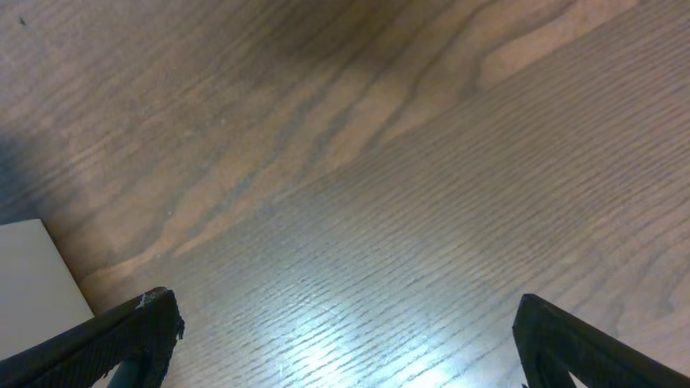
Q: Distance from the point at (592,52) to the point at (229,153)?
A: 97.6 cm
B: 22.8 cm
C: 11.1 cm
D: 47.2 cm
A: B
Q: What distance separates the point at (592,52) from the camera?
A: 20.5 cm
B: 94.3 cm
C: 56.7 cm
D: 34.1 cm
A: A
Q: Estimate depth: the point at (385,59).
A: 21.2 cm
B: 10.0 cm
A: A
Q: Give me the depth of the point at (523,329).
A: 5.0 cm
B: 9.1 cm
A: B
